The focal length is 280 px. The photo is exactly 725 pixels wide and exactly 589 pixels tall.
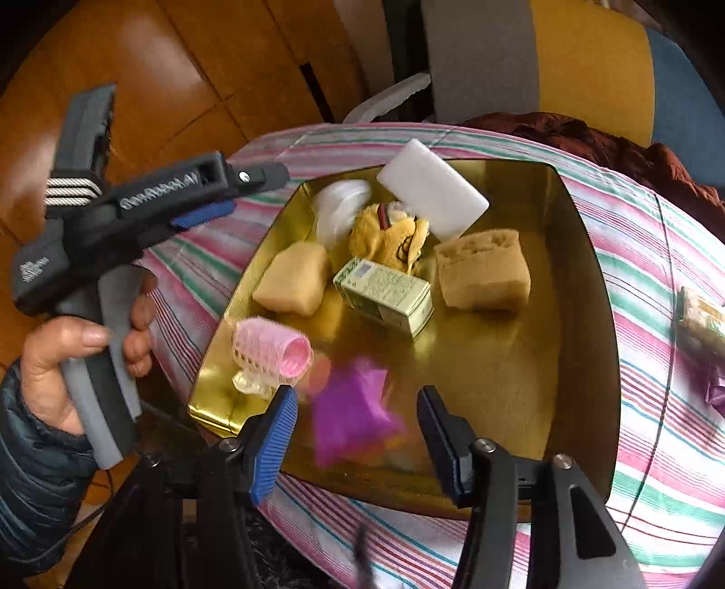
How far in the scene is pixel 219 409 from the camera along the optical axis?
20.3cm

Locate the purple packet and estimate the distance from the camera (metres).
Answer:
(351, 412), 0.191 metres

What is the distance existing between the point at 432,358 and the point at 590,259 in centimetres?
13.6

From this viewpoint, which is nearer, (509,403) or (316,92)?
(509,403)

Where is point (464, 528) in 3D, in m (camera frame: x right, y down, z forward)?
(0.067, 0.131, 0.125)

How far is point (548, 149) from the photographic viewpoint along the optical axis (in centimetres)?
27.3

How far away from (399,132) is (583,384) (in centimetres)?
45.3

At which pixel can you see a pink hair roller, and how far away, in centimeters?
(272,351), 19.4 centimeters

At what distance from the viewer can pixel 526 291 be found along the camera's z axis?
160 mm

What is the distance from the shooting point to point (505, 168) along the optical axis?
0.209 meters

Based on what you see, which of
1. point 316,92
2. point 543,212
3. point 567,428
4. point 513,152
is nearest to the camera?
point 567,428

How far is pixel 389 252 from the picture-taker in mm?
214

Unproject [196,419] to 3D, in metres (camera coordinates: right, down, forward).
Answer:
(-0.119, 0.077, 0.173)

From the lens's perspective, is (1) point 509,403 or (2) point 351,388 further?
(2) point 351,388

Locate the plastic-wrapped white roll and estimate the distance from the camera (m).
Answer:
(338, 209), 0.260 m

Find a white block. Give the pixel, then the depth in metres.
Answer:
(433, 188), 0.222 metres

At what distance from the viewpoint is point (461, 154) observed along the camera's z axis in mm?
312

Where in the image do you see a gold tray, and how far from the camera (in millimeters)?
(576,317), 155 millimeters

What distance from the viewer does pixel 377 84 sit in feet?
3.376

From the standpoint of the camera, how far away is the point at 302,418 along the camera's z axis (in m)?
0.201

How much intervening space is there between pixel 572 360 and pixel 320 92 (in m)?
1.258

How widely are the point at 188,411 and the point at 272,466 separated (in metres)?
0.134
